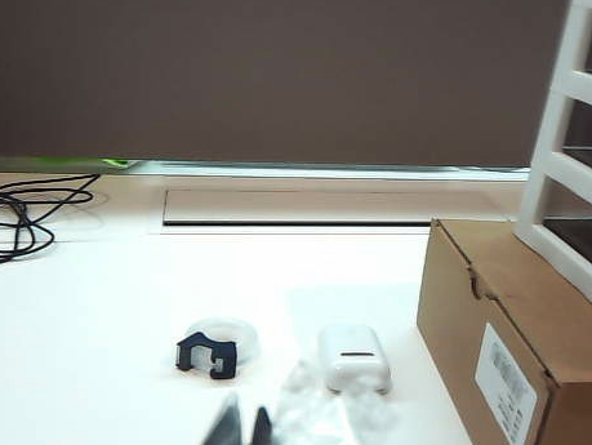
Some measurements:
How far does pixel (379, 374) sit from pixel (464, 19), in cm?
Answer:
44.9 centimeters
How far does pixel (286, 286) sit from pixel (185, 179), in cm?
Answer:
25.4 centimeters
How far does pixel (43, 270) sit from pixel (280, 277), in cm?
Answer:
19.2 centimeters
